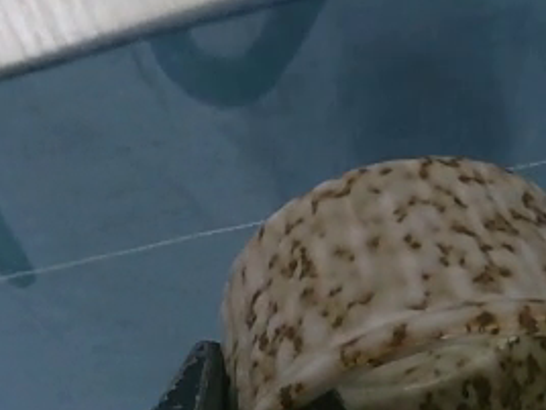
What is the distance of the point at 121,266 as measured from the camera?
0.671ft

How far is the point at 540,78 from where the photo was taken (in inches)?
6.43

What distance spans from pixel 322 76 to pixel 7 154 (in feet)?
0.258

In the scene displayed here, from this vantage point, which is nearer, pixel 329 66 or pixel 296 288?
pixel 296 288

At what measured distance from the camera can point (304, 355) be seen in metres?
0.105

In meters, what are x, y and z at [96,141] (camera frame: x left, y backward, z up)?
(0.041, -0.187, 0.014)

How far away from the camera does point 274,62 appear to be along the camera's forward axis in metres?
0.170

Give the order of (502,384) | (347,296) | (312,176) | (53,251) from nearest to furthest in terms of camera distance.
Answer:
(347,296) → (502,384) → (312,176) → (53,251)

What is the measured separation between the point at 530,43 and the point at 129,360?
13.3 centimetres

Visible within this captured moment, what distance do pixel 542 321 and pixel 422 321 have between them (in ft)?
0.051

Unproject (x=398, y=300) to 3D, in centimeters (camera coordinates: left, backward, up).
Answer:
(-1.6, -10.4, -1.3)

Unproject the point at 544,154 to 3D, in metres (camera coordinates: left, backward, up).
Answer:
(-0.058, -0.172, 0.011)

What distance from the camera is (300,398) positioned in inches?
4.09

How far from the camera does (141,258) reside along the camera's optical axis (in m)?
0.202

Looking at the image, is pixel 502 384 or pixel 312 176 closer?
pixel 502 384

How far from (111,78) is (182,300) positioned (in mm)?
62

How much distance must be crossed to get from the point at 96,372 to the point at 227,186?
0.076 m

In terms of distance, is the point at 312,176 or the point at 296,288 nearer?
the point at 296,288

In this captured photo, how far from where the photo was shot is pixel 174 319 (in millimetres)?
211

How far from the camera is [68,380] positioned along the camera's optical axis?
0.753ft

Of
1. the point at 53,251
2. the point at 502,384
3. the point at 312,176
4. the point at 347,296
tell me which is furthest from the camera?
the point at 53,251

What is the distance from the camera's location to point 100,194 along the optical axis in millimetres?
194
